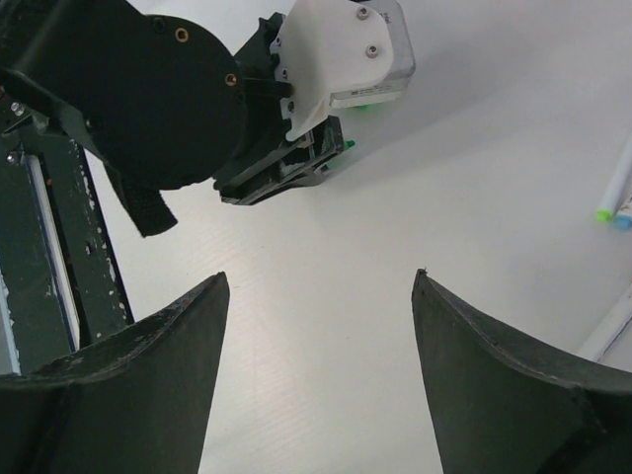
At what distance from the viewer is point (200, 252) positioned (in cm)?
37.5

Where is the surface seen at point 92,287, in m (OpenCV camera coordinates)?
(-0.208, 0.047, 0.398)

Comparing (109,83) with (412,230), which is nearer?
(109,83)

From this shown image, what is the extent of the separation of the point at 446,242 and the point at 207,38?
23.2cm

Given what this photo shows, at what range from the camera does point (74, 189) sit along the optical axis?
1.417 ft

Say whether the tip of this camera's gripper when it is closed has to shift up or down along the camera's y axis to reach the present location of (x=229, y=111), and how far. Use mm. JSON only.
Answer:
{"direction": "up", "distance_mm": 62}

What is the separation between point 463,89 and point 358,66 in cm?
18.1

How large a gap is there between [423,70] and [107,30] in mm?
288

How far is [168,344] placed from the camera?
0.090 meters

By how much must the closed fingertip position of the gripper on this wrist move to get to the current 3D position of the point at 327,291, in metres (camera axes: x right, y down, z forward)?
(0.008, 0.026, 0.185)

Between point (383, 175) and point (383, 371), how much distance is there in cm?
15.2

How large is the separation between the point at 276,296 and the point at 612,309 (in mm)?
238

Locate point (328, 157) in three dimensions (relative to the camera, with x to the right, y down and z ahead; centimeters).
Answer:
(0.7, -4.7, 25.2)

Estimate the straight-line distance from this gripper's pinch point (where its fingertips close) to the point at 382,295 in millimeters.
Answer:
180

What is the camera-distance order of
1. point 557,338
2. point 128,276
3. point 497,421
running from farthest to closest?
1. point 128,276
2. point 557,338
3. point 497,421

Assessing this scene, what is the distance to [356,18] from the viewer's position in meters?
0.190

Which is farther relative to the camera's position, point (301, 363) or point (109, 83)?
point (301, 363)

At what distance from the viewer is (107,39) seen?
0.397 ft

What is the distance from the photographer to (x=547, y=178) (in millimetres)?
306

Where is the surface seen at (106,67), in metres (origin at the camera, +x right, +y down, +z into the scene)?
(-0.060, -0.049, 0.123)

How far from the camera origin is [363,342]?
318mm

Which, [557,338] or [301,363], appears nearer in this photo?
[557,338]

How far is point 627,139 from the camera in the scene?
295mm

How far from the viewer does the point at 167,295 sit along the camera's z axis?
0.375 metres

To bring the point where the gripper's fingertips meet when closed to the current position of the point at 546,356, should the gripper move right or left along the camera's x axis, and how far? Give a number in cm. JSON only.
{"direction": "right", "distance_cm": 4.3}

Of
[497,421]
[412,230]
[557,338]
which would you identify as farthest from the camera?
[412,230]

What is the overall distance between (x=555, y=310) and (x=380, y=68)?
0.206 meters
